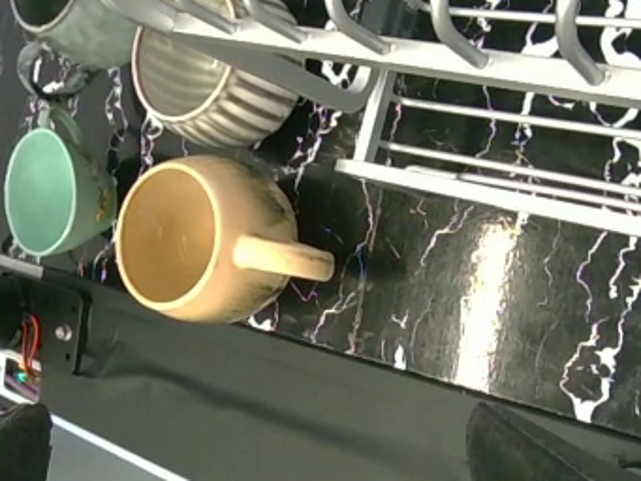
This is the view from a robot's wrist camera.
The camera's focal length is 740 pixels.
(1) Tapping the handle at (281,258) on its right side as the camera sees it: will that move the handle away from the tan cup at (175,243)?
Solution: No.
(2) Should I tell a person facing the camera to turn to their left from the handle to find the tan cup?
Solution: No.
